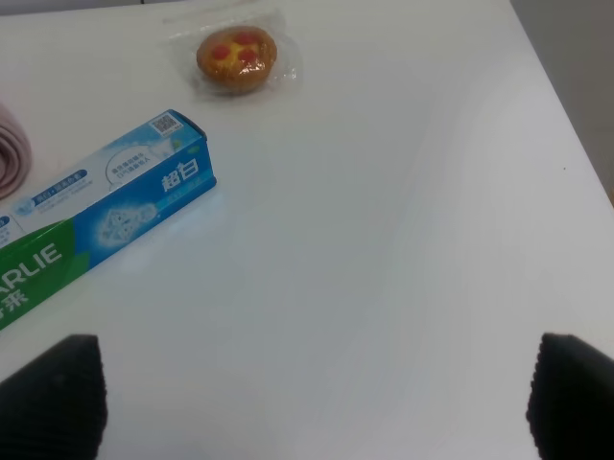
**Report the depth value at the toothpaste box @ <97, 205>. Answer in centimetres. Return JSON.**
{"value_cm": 40.0}

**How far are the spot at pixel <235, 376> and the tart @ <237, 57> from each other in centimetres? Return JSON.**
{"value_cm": 28.7}

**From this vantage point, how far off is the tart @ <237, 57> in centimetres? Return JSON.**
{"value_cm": 51.8}

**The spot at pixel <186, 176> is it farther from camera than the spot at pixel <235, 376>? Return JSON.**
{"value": true}

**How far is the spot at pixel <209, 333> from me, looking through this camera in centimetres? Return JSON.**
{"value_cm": 39.8}

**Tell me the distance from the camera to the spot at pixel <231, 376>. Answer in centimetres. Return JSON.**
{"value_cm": 38.0}

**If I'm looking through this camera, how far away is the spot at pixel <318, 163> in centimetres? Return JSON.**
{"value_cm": 49.0}

